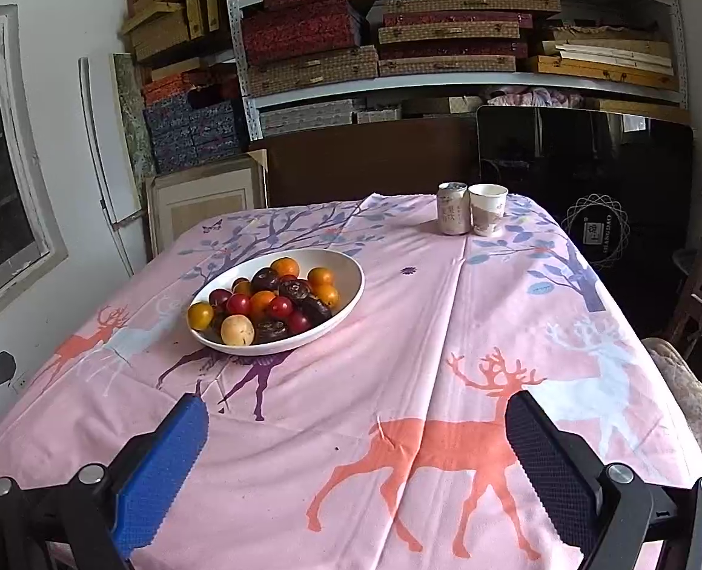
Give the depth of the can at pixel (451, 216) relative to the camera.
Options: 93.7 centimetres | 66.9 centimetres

66.9 centimetres

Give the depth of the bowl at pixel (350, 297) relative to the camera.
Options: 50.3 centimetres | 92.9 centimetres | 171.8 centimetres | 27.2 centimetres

50.3 centimetres

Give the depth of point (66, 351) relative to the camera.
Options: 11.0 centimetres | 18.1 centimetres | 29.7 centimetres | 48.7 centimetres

48.7 centimetres

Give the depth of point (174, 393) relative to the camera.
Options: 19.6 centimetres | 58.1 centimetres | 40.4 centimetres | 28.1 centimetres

40.4 centimetres

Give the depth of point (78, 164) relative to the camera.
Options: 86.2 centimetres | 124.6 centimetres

124.6 centimetres

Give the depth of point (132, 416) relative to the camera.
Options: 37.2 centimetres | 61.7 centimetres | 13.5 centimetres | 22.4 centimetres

37.2 centimetres

